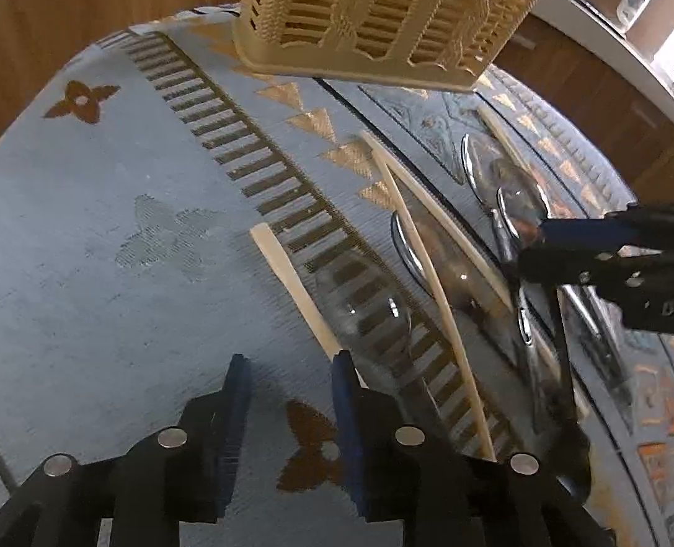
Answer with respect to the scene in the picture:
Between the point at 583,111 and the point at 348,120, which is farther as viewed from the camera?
the point at 583,111

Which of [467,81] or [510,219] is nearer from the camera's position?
[510,219]

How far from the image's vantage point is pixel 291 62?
7.75 inches

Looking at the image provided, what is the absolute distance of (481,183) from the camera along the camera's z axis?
214mm

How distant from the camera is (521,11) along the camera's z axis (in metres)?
0.19

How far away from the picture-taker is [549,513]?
0.185 feet

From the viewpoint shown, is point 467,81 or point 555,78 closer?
point 467,81

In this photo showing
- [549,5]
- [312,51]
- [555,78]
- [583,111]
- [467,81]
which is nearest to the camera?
[312,51]

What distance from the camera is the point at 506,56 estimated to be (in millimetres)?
420

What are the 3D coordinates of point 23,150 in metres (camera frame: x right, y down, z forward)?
(-0.148, -0.060, 0.129)

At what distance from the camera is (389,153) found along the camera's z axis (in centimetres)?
19.7

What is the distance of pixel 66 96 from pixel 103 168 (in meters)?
0.06

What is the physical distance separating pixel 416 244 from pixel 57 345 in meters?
0.16

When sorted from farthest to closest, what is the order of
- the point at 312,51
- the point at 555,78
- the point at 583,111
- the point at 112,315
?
the point at 583,111 > the point at 555,78 > the point at 312,51 > the point at 112,315

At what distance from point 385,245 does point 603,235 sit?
137mm

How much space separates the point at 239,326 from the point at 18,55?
40.6cm

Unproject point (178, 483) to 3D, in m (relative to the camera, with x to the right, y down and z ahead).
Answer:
(-0.030, 0.042, 0.062)

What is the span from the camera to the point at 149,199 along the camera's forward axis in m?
0.14

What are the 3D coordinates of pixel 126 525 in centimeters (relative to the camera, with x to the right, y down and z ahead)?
(-3.3, 4.2, 4.5)

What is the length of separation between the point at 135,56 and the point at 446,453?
0.24m

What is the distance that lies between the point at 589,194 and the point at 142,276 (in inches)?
12.97

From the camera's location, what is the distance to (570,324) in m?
0.19

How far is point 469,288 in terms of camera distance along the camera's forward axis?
0.573 feet
